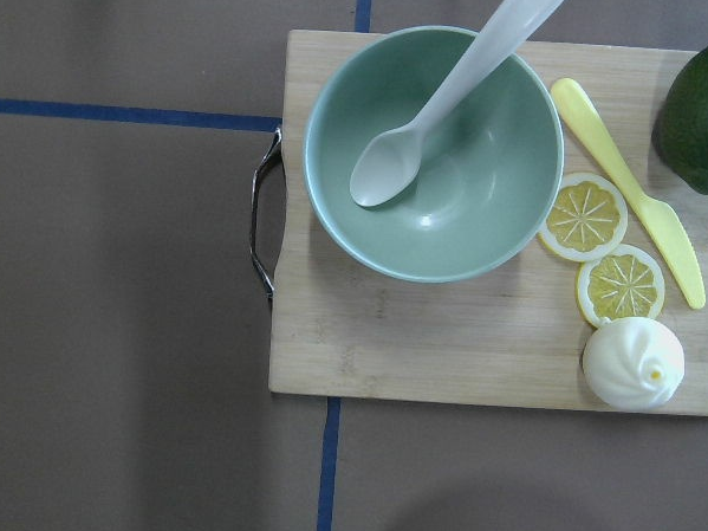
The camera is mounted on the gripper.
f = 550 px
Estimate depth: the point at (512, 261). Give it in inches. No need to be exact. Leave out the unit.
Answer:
14
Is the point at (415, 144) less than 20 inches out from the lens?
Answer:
Yes.
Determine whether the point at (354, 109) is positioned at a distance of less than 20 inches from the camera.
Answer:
Yes.
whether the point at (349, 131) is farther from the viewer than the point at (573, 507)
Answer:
No.
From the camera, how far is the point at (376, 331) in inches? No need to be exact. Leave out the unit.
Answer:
14
